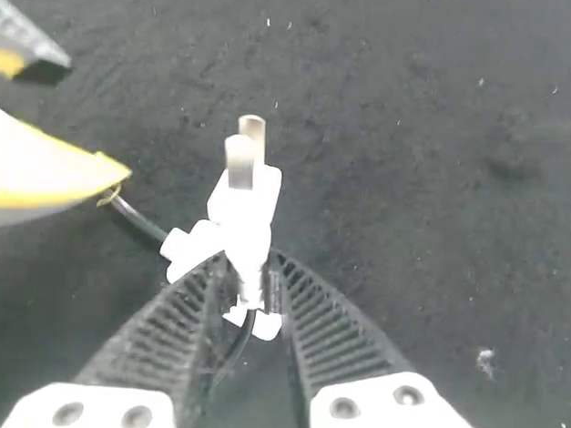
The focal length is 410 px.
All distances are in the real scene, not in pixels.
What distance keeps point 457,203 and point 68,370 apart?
187 mm

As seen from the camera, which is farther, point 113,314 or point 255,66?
point 255,66

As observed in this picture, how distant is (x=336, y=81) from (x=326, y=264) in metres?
0.091

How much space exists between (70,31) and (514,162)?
0.742 feet

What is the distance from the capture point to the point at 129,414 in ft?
0.224

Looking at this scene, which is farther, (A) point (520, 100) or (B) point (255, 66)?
(A) point (520, 100)

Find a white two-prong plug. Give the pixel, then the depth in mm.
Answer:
(244, 199), 97 mm

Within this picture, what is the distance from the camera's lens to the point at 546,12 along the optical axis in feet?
0.794

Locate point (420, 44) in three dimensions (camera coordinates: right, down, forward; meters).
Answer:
(0.072, -0.090, 0.220)

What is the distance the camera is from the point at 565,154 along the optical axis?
0.738ft

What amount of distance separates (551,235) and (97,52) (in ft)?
0.779

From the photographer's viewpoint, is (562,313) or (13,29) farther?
(562,313)

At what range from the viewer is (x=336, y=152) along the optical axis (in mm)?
199

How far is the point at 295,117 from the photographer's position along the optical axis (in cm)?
19.9

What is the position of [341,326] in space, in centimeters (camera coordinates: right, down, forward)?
(1.2, 2.5, 9.2)

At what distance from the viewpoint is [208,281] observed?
0.107m

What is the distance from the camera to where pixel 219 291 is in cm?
10.7

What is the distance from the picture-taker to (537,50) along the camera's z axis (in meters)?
0.235
